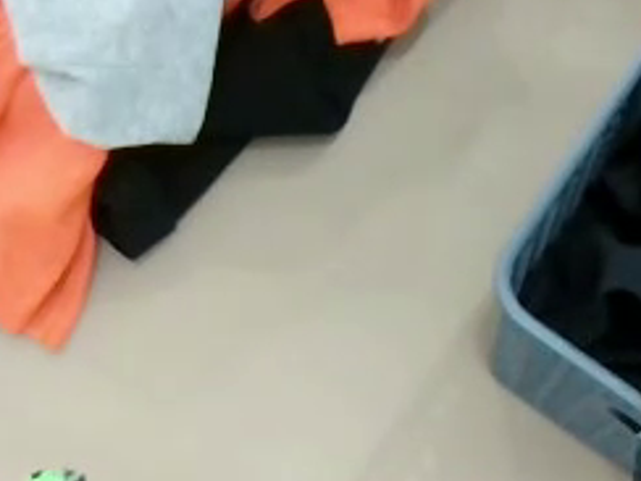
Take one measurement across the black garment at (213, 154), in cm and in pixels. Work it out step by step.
Physical size ≈ 16.1 cm
Edge pixels: (127, 255), (330, 20)
Size in the image = √((330 - 127)² + (255 - 20)²) = 311 px
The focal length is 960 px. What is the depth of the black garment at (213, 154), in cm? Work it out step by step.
Distance from the camera = focal length × physical size / size in the image = 960 × 16.1 / 311 = 49.7 cm
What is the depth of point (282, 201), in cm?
49.6
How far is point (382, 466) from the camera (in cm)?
44.8
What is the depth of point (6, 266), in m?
0.449
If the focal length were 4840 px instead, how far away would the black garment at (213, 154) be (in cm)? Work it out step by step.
Distance from the camera = focal length × physical size / size in the image = 4840 × 16.1 / 311 = 250.6 cm
